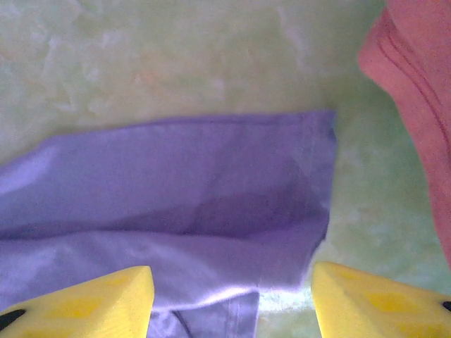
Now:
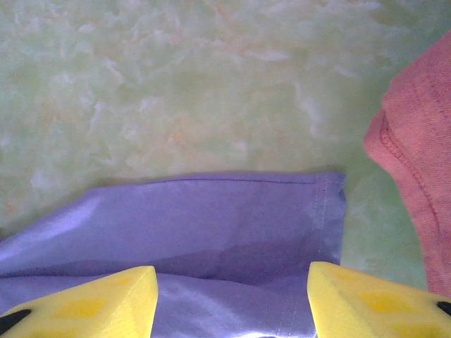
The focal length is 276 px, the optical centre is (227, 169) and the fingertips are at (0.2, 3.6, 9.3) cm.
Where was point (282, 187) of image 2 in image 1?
[265, 129]
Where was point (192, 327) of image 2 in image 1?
[162, 285]
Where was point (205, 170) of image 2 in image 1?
[178, 112]
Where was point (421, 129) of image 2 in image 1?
[434, 13]
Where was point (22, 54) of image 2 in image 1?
out of view
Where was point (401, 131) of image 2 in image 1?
[405, 22]
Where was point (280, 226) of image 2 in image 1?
[262, 173]
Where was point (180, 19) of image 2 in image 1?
out of view
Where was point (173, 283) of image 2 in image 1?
[143, 241]
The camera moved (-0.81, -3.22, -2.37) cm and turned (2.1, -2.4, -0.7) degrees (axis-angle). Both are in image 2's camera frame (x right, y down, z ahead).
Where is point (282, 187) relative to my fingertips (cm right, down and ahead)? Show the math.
In image 1: (265, 129)
Lens distortion: small
Without the rotation = (265, 129) rotated by (-2.1, 2.4, 0.7) degrees = (277, 140)
Disparity in y = 140 − 187 = -47 px
Pixels from centre = 140 − 169 = -29 px
Depth = (focal length × move down − pixels from centre × move ahead) / disparity = (276 × (-3.22) − (-29) × (-2.37)) / (-47) = (-888.72 − 68.73) / (-47) = -957.45 / (-47) = 20.4 cm
Right of the camera = (x − centre x) × depth / focal length = (282 − 227) × 20.4 / 276 = 4.1 cm
Down from the camera = (y − centre y) × depth / focal length = (187 − 169) × 20.4 / 276 = 1.3 cm
Offset = (right, down, depth) − fingertips = (4.1, 1.3, 20.4) − (0.2, 3.6, 9.3) = (3.9, -2.3, 11.1) cm
Is that point where the fingertips would close? no
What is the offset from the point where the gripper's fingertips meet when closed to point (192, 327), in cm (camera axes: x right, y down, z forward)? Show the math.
In image 1: (162, 285)
Lens distortion: small
Without the rotation = (162, 285) rotated by (-2.1, 2.4, 0.7) degrees = (172, 295)
Disparity in y = 295 − 327 = -32 px
Pixels from centre = 295 − 169 = 126 px
Depth = (focal length × move down − pixels from centre × move ahead) / disparity = (276 × (-3.22) − 126 × (-2.37)) / (-32) = (-888.72 − (-298.62)) / (-32) = -590.1 / (-32) = 18.4 cm
Right of the camera ≈ -2.4 cm
Down from the camera ≈ 10.7 cm
Offset = (right, down, depth) − fingertips = (-2.4, 10.7, 18.4) − (0.2, 3.6, 9.3) = (-2.6, 7.1, 9.1) cm
Is that point where the fingertips would close? no
